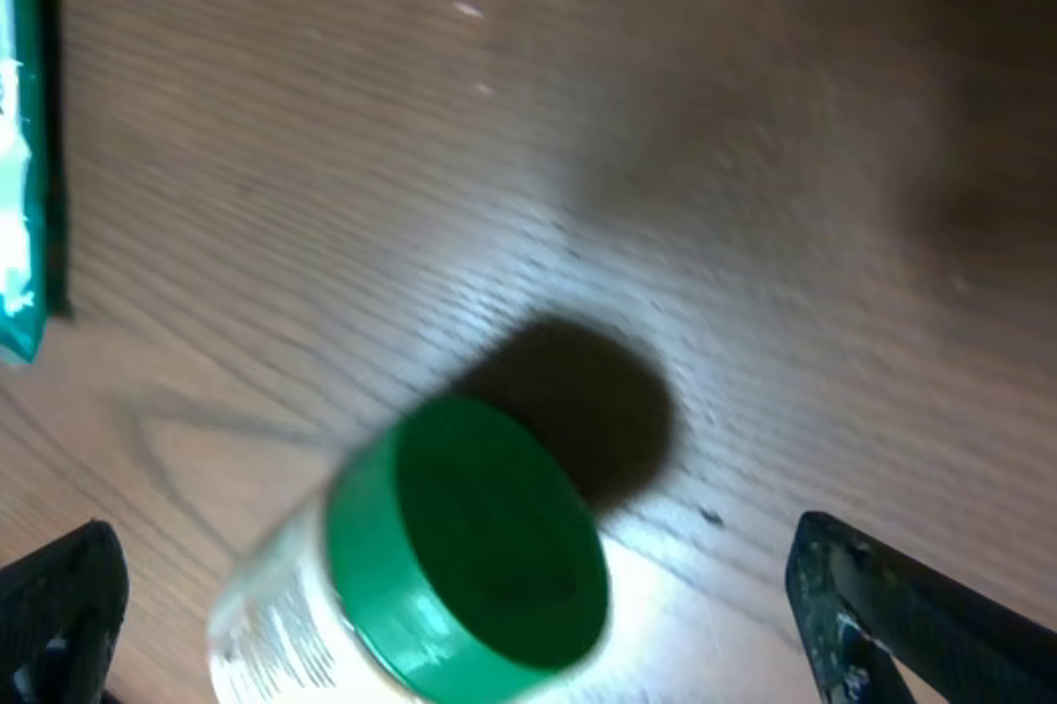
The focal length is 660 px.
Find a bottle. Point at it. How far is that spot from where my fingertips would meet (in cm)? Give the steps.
Where the fingertips would meet: pixel (443, 577), depth ≈ 9.5 cm
Bottle: pixel (417, 593), depth ≈ 12.3 cm
Forward = object depth - fingertip depth = 12.3 - 9.5 = 2.8 cm
Right of the fingertips ≈ -0.5 cm
Down from the fingertips ≈ 1.3 cm
Total distance = √(forward² + right² + down²) = √(2.8² + (-0.5)² + 1.3²) = 3.1 cm
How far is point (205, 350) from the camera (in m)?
0.222
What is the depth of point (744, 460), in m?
0.152
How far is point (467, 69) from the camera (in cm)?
15.6
